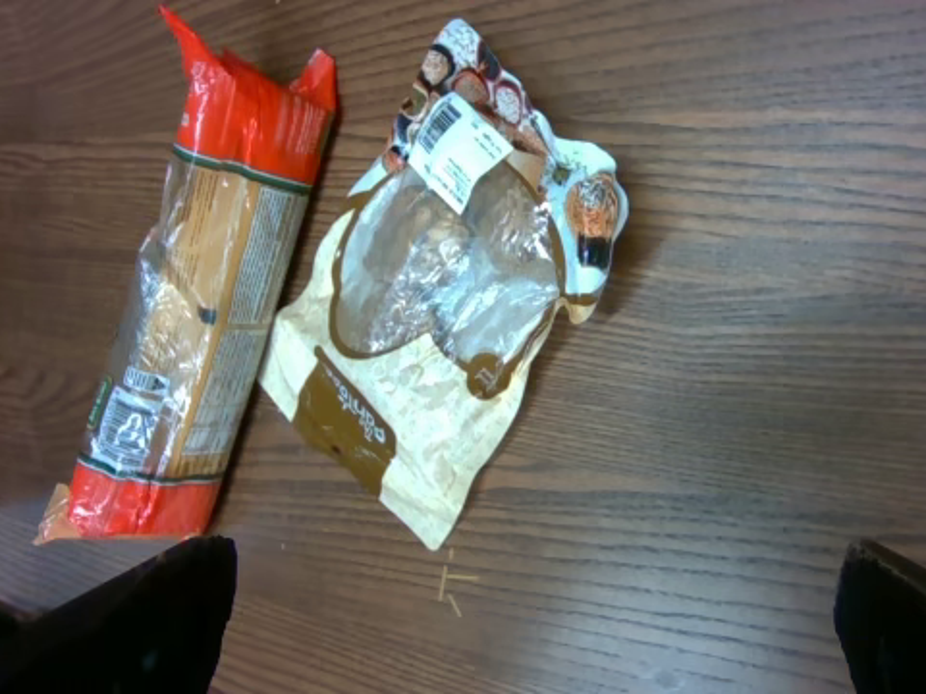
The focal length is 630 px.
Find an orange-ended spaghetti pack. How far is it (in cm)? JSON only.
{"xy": [255, 124], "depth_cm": 30.0}
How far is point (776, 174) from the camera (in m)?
0.258
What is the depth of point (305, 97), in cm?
32.8
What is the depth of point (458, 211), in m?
0.282
